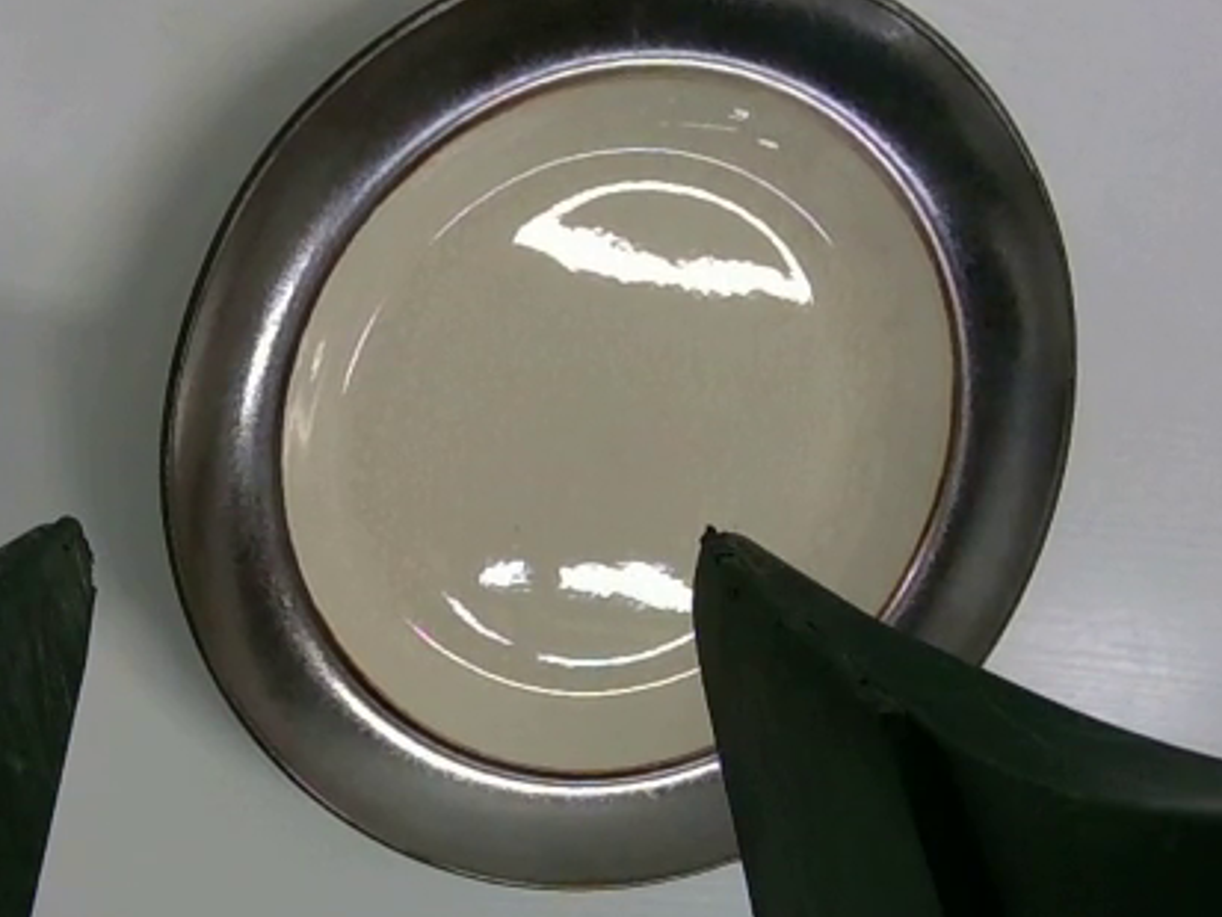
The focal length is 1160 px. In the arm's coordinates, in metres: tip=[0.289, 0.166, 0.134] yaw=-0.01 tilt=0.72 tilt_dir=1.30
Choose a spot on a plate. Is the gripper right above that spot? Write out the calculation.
Plate: pixel (661, 244)
Going straight down, the gripper lands at: (310, 412)
Offset right in the picture ≈ 0.085 m
Offset up in the picture ≈ 0.035 m
Picture right, in the arm's axes = (cos(yaw), sin(yaw)) = (cos(-0.01), sin(-0.01)) = (1.000, -0.010)
Picture up, in the arm's axes = (-sin(yaw), cos(yaw)) = (0.010, 1.000)
Move = offset right · picture right + offset up · picture up = 0.085 · (1.000, -0.010) + 0.035 · (0.010, 1.000) = (0.085, 0.034) m
Goal = tip + move = (0.289, 0.166) + (0.085, 0.034) = (0.374, 0.200) m
Distance to move = √(0.085² + 0.034²) = 0.092 m
Lined up (within 0.02 m)? 0.092 ≥ 0.02, so no
